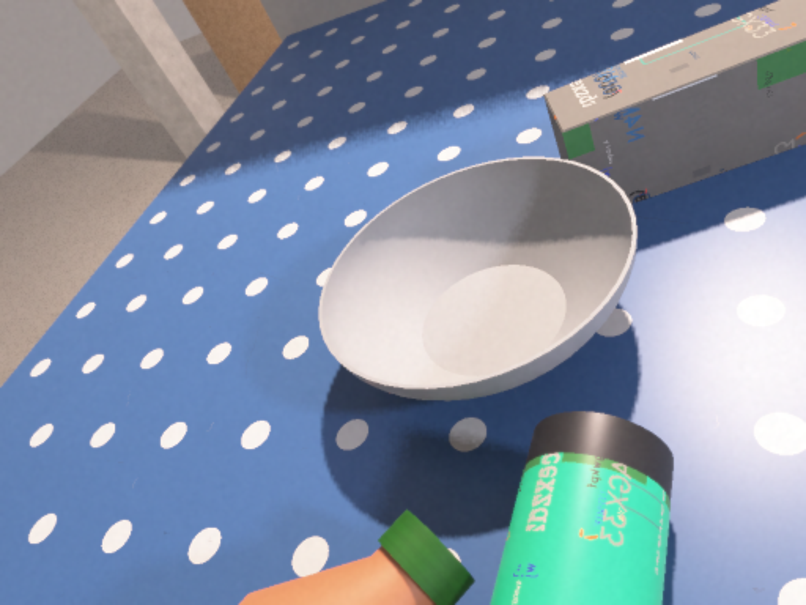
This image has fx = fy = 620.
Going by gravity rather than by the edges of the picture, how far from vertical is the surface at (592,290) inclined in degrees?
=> 52°
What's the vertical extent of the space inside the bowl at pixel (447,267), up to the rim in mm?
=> 40 mm
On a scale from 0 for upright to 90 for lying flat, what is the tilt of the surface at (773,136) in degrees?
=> 0°
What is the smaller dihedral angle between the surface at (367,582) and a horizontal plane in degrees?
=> 30°
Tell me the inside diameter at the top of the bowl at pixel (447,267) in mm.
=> 141 mm
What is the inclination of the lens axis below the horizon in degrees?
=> 38°
